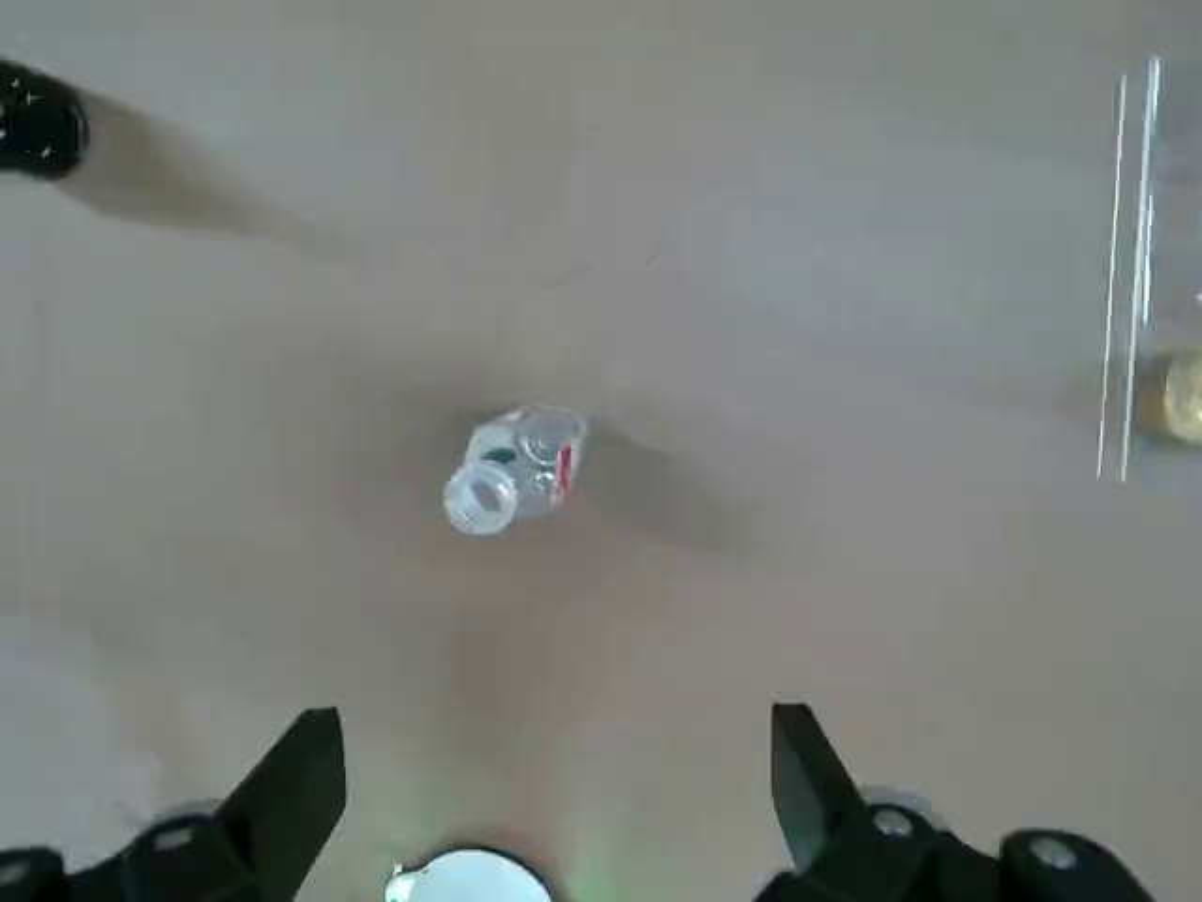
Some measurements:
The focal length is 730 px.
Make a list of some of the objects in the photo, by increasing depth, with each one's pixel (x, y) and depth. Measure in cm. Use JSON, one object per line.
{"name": "white round object", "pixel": [481, 498], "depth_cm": 42.1}
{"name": "clear plastic bottle", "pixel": [523, 463], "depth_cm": 45.2}
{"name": "clear plastic container", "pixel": [1150, 406], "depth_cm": 53.1}
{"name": "black bottle", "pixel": [44, 124], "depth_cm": 58.0}

